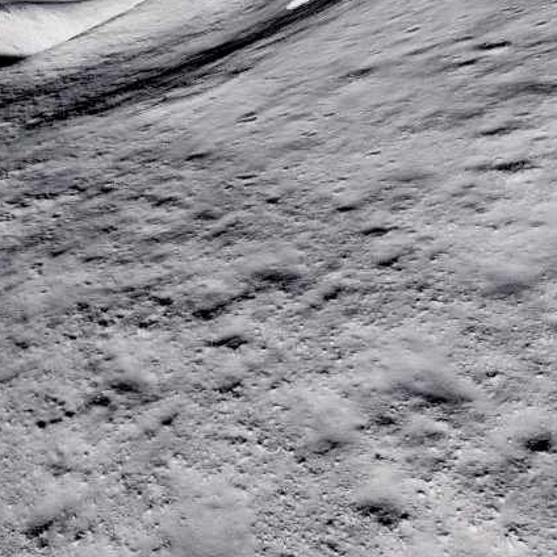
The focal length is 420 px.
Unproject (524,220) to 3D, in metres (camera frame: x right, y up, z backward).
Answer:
(4.76, 1.16, -9.00)

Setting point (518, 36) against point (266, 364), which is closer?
point (266, 364)

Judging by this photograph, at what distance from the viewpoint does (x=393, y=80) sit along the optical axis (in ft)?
47.5

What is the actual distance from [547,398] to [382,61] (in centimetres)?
1317

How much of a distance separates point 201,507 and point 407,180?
8573 mm

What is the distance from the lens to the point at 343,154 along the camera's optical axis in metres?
12.5

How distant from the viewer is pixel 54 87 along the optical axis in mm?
38181

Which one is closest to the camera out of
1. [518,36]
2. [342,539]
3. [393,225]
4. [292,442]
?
[342,539]

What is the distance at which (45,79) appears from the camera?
135 feet

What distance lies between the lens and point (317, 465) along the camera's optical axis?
22.1 feet

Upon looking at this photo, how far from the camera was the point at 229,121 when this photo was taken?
1689cm

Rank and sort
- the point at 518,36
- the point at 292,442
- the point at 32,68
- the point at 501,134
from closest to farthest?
the point at 292,442, the point at 501,134, the point at 518,36, the point at 32,68

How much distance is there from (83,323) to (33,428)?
9.34ft

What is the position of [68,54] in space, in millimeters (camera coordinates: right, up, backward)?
(-25146, 26871, -47171)

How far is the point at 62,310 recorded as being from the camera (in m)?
11.0

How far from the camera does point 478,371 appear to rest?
718cm

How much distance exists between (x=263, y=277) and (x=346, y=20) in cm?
1622

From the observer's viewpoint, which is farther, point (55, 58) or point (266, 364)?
point (55, 58)

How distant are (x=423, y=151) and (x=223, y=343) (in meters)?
7.19

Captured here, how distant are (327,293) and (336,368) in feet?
5.97

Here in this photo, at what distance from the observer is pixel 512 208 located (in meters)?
9.29

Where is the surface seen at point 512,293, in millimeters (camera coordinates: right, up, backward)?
(4030, -257, -7985)

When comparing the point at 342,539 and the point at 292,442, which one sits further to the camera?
the point at 292,442
